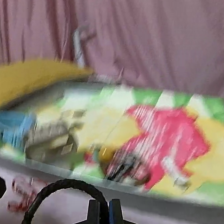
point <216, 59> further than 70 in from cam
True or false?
false
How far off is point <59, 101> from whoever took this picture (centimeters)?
43.1 cm
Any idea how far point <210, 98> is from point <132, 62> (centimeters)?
106.4 cm
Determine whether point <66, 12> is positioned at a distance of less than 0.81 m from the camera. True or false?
false
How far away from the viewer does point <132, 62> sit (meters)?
1.368 m
